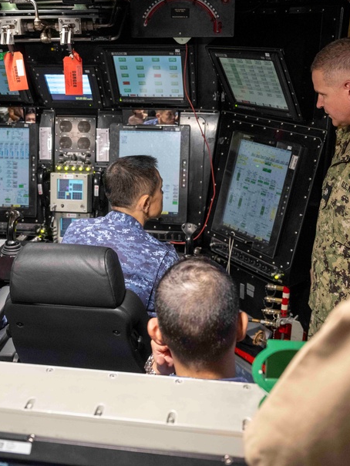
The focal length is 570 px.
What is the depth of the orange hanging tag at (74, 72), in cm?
343.8
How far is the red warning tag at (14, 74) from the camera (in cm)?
351.0
